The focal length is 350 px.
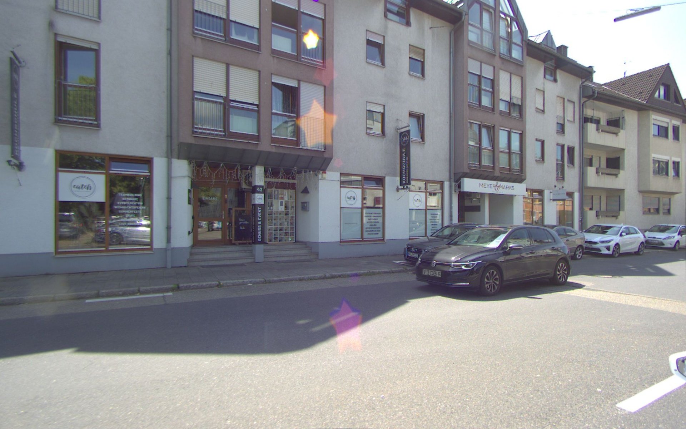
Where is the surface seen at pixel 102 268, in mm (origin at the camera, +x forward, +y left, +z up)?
(9283, 6418, -1309)

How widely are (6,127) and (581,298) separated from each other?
43.5 feet

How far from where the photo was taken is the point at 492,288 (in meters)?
7.52

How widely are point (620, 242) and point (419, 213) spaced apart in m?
9.92

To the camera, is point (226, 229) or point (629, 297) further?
point (226, 229)

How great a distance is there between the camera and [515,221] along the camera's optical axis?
771 inches

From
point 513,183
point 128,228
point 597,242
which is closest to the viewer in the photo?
point 128,228

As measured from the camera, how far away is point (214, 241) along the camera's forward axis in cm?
1208

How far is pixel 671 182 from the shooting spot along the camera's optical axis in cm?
2777

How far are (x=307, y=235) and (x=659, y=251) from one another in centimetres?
1708

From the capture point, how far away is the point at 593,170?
928 inches

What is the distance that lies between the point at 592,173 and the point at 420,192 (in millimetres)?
15300

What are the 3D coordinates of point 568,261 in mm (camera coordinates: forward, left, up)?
(8809, -5592, -1079)

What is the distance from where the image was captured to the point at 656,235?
20422 millimetres

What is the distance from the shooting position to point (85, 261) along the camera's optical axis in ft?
30.6

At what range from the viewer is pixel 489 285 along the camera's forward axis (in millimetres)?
7416

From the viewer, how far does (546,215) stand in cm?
2129

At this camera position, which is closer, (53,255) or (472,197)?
(53,255)

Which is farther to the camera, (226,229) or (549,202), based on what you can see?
(549,202)

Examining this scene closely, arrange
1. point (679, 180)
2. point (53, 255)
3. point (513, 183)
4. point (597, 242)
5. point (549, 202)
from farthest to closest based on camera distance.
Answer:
1. point (679, 180)
2. point (549, 202)
3. point (513, 183)
4. point (597, 242)
5. point (53, 255)

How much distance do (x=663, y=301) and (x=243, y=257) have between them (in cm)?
1051

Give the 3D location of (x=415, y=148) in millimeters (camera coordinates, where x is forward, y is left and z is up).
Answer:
(15523, -3072, 2922)

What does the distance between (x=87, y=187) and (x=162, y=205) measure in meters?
1.81
